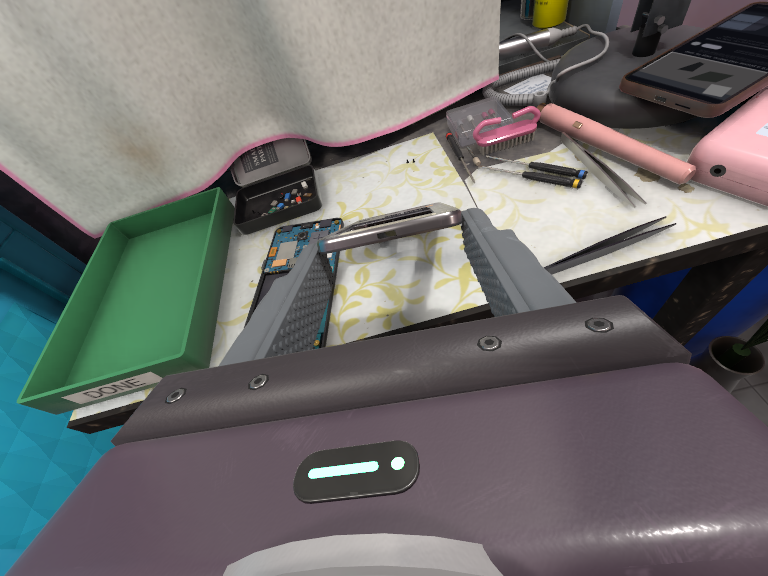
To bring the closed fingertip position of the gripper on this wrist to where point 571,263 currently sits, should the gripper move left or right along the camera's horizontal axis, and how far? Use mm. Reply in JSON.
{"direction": "right", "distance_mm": 121}

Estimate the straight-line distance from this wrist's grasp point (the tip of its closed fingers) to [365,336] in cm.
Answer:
7.9

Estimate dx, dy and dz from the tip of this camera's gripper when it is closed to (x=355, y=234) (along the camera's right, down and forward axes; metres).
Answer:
(-0.019, -0.003, -0.023)

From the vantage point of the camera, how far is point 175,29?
0.281m

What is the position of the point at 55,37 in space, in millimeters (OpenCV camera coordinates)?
(-246, -187, 252)

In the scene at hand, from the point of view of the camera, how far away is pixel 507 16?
1.583 ft

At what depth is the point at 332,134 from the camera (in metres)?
0.341

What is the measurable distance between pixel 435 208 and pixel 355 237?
0.232 feet

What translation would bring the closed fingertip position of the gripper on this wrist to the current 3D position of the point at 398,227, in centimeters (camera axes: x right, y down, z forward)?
(0.1, -0.6, -2.6)

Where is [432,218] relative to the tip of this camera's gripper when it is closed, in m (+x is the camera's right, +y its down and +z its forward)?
(0.017, -0.010, -0.028)

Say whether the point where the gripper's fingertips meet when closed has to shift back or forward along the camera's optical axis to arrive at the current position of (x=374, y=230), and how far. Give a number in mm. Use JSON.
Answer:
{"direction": "back", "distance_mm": 24}

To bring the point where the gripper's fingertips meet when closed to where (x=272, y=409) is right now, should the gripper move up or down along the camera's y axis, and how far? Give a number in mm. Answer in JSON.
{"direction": "down", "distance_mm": 46}

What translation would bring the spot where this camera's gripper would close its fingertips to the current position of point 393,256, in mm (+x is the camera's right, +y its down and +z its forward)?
(2, -3, 91)

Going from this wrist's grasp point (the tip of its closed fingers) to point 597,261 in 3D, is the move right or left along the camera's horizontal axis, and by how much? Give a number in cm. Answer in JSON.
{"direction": "right", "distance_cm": 14.0}

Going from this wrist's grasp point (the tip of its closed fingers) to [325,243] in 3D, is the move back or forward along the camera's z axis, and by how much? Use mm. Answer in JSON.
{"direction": "back", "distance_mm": 20}

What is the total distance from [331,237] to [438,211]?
0.057 meters

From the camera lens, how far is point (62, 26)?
0.248 meters

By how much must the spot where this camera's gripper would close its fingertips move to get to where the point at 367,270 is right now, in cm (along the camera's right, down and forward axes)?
(-1.9, 0.8, 8.9)

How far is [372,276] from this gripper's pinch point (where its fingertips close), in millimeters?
86

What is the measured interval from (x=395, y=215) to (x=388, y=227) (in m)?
0.085
